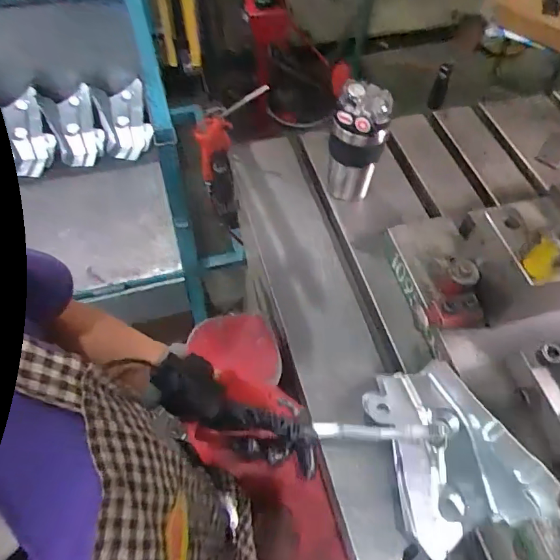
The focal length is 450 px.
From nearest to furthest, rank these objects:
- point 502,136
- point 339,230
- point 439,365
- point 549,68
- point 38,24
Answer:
point 439,365, point 339,230, point 502,136, point 38,24, point 549,68

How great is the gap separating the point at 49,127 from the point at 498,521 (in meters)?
1.248

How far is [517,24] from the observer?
1.577 meters

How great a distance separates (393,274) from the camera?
0.665 meters

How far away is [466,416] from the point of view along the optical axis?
20.66 inches

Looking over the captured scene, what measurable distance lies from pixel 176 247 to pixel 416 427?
0.750 meters

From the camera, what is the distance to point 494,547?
476 mm

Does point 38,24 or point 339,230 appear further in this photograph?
point 38,24

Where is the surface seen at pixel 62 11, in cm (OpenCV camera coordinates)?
(-50.6, -62.4, 105.6)

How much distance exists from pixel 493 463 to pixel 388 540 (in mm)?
143

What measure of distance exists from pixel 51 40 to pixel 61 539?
1.214 metres

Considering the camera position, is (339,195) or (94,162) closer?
(339,195)

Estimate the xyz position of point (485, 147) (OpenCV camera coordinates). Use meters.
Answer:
(0.361, -0.232, 0.797)

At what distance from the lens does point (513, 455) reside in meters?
0.482

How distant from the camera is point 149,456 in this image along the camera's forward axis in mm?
262

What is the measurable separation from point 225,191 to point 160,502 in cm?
62.7

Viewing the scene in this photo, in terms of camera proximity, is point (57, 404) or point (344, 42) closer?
point (57, 404)

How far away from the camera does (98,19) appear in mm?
1063

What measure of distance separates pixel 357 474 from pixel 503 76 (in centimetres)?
205.7

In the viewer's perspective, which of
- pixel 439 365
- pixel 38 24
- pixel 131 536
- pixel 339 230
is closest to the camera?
pixel 131 536

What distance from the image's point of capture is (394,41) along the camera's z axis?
6.710 feet

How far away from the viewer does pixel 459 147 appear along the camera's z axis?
2.590 feet

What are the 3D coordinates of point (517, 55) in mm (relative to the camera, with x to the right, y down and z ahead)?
(996, -939, 1901)
